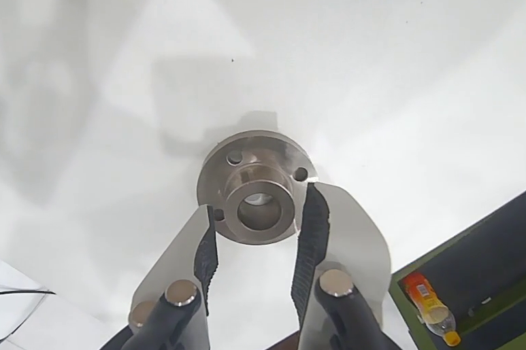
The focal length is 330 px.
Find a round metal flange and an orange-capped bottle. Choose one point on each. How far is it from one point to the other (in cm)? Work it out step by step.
Round metal flange: at (254, 198), depth ≈ 13.9 cm
Orange-capped bottle: at (431, 302), depth ≈ 82.3 cm
Offset across the image ≈ 48.9 cm
Depth offset = 82.3 − 13.9 = 68.4 cm
Distance = √(offset across the image² + depth offset²) = √(48.9² + 68.4²) = 84.1 cm
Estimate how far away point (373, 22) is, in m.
0.125
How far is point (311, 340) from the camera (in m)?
0.087
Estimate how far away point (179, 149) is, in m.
0.148
